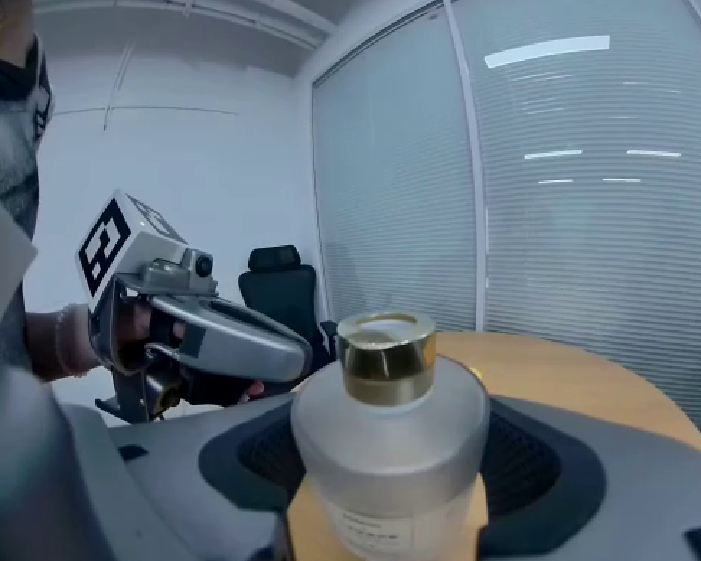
- the spot at pixel column 296, row 258 depth value (cm): 154
- lens-to-spot at pixel column 286, row 111 distance (cm): 152
- the spot at pixel column 580, row 377 z distance from camera (cm): 35
- further back: the spot at pixel column 332, row 397 or the spot at pixel column 341, row 189: spot at pixel column 341, row 189
- true distance the spot at pixel column 296, row 258 to the spot at pixel column 286, row 111 (cm): 121
- closest between the spot at pixel column 528, row 101 and the spot at pixel column 354, row 123: spot at pixel column 528, row 101
- estimated 3D distance, the spot at pixel column 354, row 123 to the spot at pixel column 580, row 377 (cm): 154
